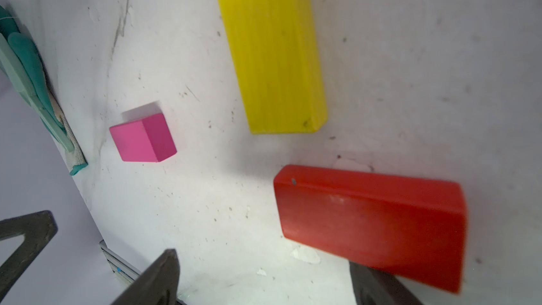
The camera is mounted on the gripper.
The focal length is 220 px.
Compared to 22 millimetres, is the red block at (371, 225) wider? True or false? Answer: true
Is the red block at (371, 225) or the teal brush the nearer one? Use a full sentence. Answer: Measured from the camera, the closer of the red block at (371, 225) and the teal brush is the red block.
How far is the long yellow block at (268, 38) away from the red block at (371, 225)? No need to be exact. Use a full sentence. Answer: The straight-line distance between the long yellow block at (268, 38) and the red block at (371, 225) is 66 millimetres.
